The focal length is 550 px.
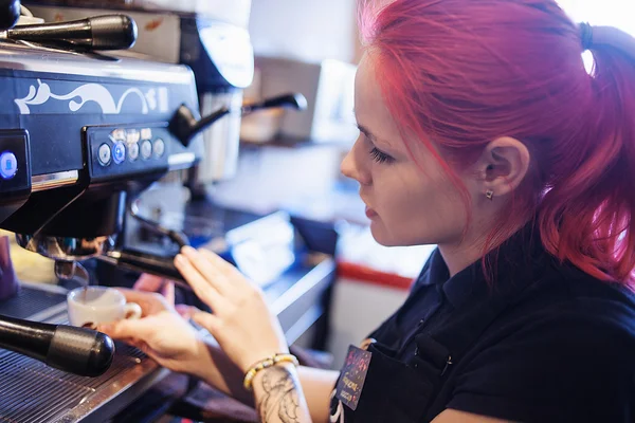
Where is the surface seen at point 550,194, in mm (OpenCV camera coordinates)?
(260, -19, 613)

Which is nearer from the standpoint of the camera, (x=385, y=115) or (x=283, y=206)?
(x=385, y=115)

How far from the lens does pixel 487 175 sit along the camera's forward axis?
59 cm

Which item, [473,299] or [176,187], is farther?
[176,187]

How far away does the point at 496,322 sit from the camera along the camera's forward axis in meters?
0.62

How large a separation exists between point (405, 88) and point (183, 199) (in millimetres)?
837

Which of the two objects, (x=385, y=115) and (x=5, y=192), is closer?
(x=5, y=192)

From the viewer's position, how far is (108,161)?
604mm

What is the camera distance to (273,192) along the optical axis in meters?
2.03

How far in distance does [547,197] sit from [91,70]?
51 cm

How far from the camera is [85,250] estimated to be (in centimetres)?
70

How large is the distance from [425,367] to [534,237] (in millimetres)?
198

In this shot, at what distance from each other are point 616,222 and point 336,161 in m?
2.13

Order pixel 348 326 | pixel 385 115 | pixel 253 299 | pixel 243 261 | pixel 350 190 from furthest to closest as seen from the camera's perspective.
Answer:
pixel 350 190, pixel 348 326, pixel 243 261, pixel 253 299, pixel 385 115

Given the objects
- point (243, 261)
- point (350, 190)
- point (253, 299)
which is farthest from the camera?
point (350, 190)

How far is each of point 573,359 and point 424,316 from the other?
230mm

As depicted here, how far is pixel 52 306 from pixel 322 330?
3.21 ft

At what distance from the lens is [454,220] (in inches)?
24.4

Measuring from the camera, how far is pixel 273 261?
1.34 metres

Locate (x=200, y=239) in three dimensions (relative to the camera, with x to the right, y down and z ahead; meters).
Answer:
(-0.24, 0.06, 1.15)

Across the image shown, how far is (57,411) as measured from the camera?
1.92 ft

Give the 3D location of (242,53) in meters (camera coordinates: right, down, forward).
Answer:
(-0.12, -0.25, 0.88)

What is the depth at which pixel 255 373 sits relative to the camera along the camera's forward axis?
691mm
